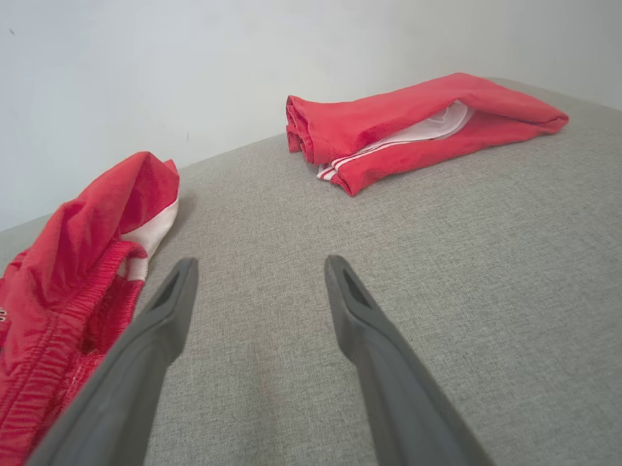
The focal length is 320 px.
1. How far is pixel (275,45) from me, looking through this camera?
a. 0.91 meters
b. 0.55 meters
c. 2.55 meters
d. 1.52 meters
b
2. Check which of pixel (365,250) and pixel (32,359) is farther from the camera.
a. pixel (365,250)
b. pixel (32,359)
a
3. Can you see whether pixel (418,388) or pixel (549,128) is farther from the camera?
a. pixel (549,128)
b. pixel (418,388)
a
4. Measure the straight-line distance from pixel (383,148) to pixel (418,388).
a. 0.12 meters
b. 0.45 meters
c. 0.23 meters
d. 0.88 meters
c
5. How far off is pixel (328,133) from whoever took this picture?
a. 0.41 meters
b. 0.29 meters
b
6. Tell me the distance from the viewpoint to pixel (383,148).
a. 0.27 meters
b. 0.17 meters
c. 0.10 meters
a
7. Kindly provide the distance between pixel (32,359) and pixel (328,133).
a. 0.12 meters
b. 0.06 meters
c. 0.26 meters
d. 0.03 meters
c
